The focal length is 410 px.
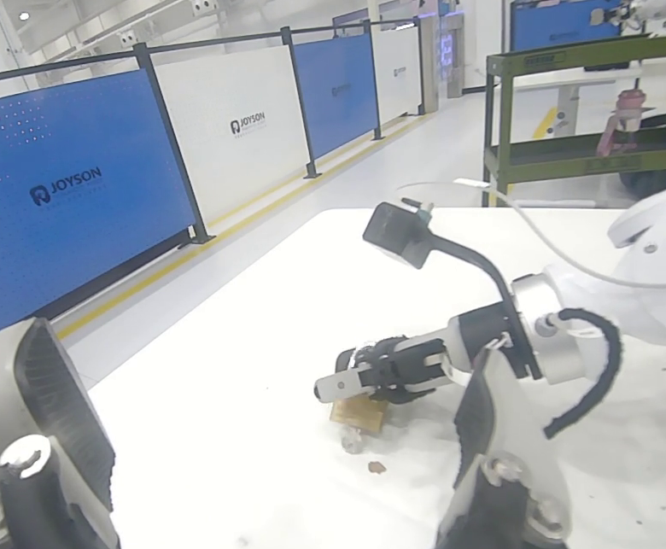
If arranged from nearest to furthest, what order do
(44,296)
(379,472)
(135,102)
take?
1. (379,472)
2. (44,296)
3. (135,102)

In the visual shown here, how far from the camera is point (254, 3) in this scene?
17.501 ft

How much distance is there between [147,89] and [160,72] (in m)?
0.16

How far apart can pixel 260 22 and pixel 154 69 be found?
3.64m

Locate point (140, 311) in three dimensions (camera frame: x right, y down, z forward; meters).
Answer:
(-0.978, 0.179, 1.979)

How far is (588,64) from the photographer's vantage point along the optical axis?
1.31 meters

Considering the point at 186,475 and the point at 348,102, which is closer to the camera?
the point at 186,475

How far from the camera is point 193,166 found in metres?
2.66

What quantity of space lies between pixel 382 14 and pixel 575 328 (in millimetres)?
5789

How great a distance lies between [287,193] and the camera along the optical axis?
11.366 feet

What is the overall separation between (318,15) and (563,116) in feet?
13.58

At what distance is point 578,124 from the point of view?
2.44 m

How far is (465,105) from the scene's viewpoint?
5.25 metres

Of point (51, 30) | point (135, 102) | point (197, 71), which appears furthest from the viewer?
point (51, 30)

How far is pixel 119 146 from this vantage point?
217.0cm

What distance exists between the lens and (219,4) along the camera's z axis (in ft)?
17.27

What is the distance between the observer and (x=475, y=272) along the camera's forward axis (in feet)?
1.84

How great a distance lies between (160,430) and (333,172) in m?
3.63

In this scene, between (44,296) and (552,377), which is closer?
(552,377)

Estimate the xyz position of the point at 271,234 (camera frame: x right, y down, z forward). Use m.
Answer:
(-0.398, -0.258, 2.681)

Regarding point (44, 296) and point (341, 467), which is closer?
point (341, 467)

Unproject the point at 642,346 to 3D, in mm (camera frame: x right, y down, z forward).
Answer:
(285, 66, 391)

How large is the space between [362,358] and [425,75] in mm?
5525
